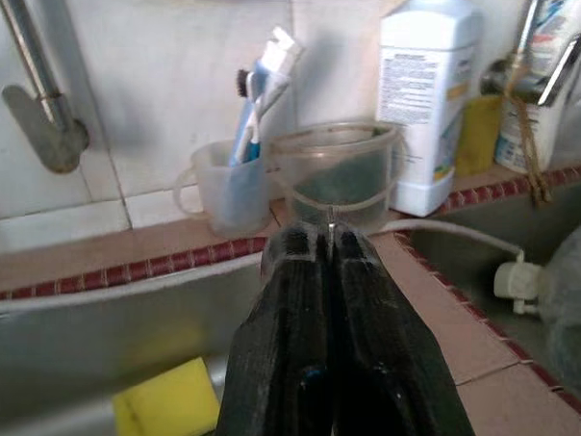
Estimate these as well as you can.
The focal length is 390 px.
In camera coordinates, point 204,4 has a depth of 0.338 meters.
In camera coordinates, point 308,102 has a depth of 0.411 meters.
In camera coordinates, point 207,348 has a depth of 0.403 meters.
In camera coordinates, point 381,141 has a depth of 0.345 meters.
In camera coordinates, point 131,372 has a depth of 0.388 meters.
